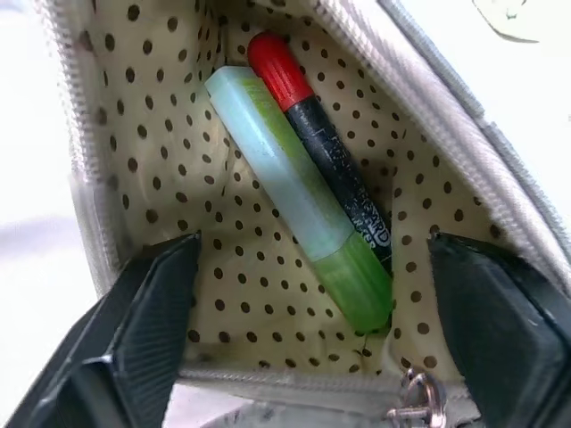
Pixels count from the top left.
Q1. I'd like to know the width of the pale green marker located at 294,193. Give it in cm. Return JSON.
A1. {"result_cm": 3}

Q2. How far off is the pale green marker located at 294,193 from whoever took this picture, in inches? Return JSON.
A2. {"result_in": 6}

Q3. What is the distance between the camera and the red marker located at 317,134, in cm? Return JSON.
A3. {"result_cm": 17}

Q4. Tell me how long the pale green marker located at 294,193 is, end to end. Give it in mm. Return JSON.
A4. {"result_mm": 130}

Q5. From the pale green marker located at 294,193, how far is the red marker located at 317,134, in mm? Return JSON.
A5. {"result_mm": 32}

